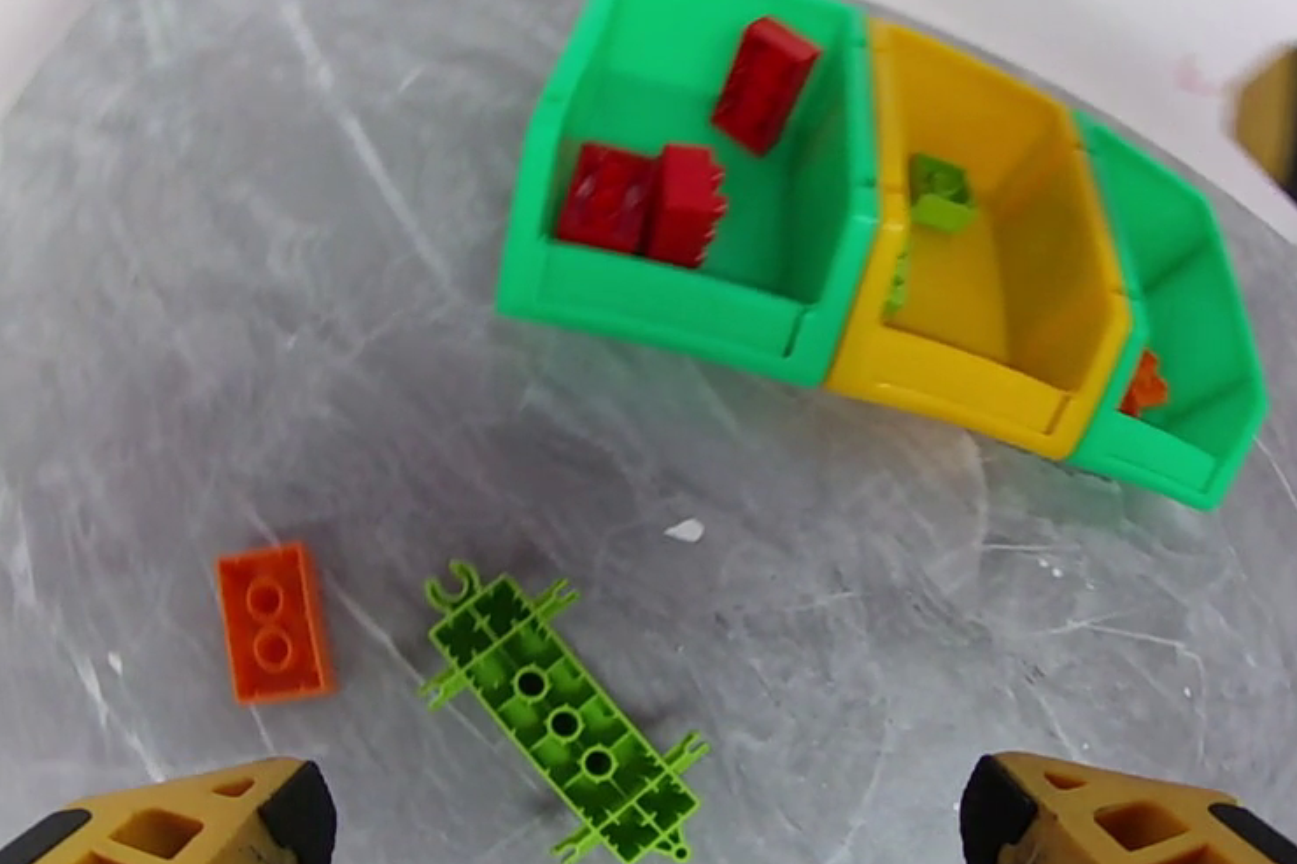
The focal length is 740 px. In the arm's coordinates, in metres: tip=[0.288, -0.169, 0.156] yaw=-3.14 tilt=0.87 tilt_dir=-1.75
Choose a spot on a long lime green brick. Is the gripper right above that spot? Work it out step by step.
Long lime green brick: at (563, 717)
Spot straight below the gripper: (563, 756)
Gap right in the picture ≈ -0.001 m
Gap up in the picture ≈ 0.012 m
Picture right, in the arm's axes = (cos(yaw), sin(yaw)) = (cos(-3.14), sin(-3.14)) = (-1.000, -0.002)
Picture up, in the arm's axes = (-sin(yaw), cos(yaw)) = (0.002, -1.000)
Move = gap right × picture right + gap up × picture up = -0.001 × (-1.000, -0.002) + 0.012 × (0.002, -1.000) = (0.001, -0.012) m
Goal = tip + move = (0.288, -0.169) + (0.001, -0.012) = (0.289, -0.181) m
Distance to move = √(0.001² + (-0.012)²) = 0.012 m
Lined up (within 0.02 m)? 0.012 < 0.02, so yes
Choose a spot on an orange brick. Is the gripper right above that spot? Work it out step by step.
Orange brick: at (274, 621)
Spot straight below the gripper: (563, 756)
Gap right in the picture ≈ -0.095 m
Gap up in the picture ≈ 0.034 m
Picture right, in the arm's axes = (cos(yaw), sin(yaw)) = (cos(-3.14), sin(-3.14)) = (-1.000, -0.002)
Picture up, in the arm's axes = (-sin(yaw), cos(yaw)) = (0.002, -1.000)
Move = gap right × picture right + gap up × picture up = -0.095 × (-1.000, -0.002) + 0.034 × (0.002, -1.000) = (0.095, -0.034) m
Goal = tip + move = (0.288, -0.169) + (0.095, -0.034) = (0.383, -0.203) m
Distance to move = √(0.095² + (-0.034)²) = 0.101 m
Lined up (within 0.02 m)? 0.101 ≥ 0.02, so no
